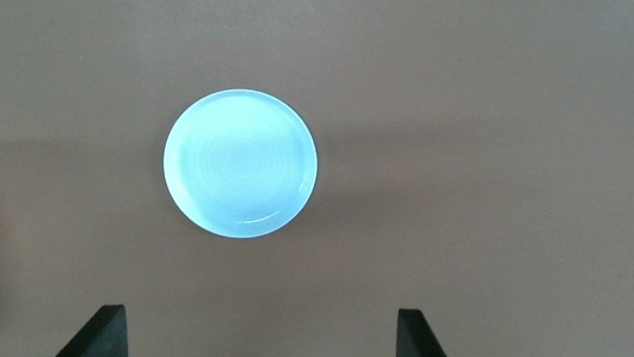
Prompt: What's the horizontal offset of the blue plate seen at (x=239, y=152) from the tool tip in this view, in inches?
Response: 2.2 inches to the left

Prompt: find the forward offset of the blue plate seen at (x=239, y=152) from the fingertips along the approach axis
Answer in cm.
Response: approx. 41.2 centimeters

